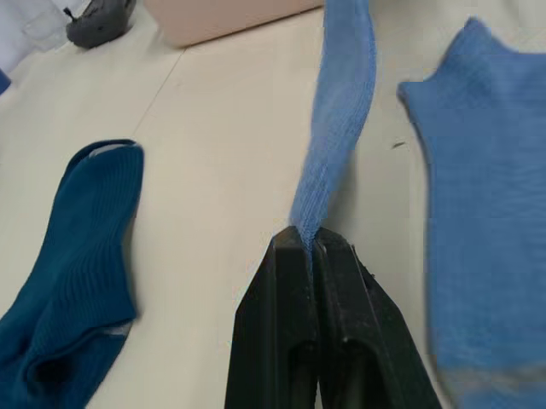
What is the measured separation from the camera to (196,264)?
19.1cm

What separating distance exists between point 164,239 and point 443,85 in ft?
0.619

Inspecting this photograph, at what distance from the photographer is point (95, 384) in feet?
0.537

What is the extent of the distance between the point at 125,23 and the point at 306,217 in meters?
0.543

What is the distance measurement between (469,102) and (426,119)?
0.023 metres

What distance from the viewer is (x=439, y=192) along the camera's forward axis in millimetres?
153

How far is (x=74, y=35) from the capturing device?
0.488 meters

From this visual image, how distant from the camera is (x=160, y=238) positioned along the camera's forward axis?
215mm

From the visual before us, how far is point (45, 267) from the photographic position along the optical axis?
0.224m

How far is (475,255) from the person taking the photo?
0.429 ft

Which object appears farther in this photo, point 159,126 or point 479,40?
point 159,126

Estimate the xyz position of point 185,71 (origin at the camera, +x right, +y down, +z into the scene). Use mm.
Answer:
(-87, -138, 353)

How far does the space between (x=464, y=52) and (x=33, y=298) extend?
298 millimetres

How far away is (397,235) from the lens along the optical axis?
15.5 centimetres

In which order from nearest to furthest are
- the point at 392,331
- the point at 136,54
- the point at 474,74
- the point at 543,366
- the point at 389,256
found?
the point at 392,331 → the point at 543,366 → the point at 389,256 → the point at 474,74 → the point at 136,54

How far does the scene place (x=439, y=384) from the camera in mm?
113

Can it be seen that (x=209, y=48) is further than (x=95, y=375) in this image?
Yes

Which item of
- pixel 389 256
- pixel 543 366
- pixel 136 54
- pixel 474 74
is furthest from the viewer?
pixel 136 54

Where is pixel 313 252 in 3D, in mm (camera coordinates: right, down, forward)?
(10, 11, 79)

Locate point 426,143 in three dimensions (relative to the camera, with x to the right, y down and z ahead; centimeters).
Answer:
(8.0, -3.1, 17.3)

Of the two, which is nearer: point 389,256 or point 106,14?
point 389,256

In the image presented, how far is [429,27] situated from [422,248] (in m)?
0.178

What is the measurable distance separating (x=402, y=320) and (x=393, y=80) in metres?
0.195
